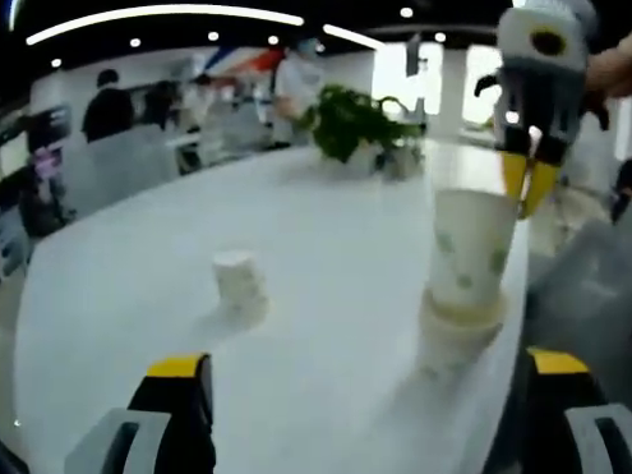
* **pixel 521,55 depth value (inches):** 4.9
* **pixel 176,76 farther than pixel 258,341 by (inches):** 136.6
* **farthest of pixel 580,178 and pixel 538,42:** pixel 580,178
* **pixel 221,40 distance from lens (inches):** 159.1
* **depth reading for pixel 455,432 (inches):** 6.7
